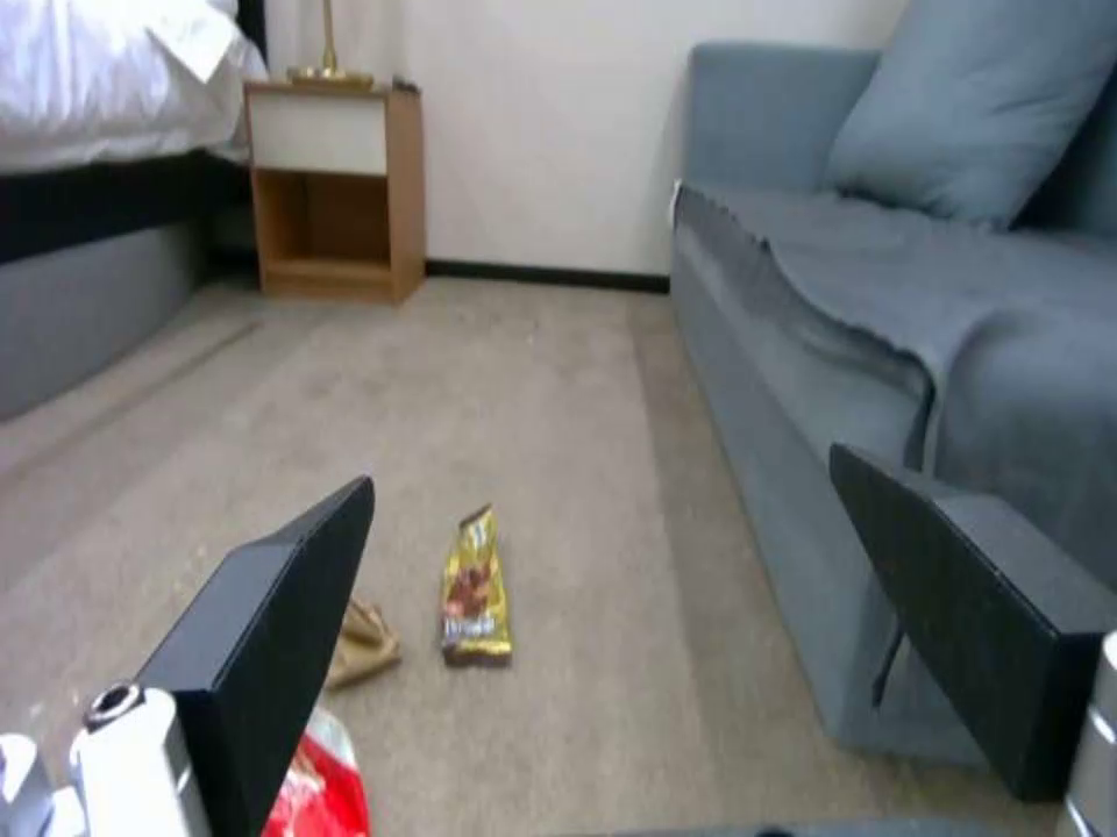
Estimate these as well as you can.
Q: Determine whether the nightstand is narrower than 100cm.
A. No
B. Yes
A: B.
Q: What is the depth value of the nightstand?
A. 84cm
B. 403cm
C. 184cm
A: C.
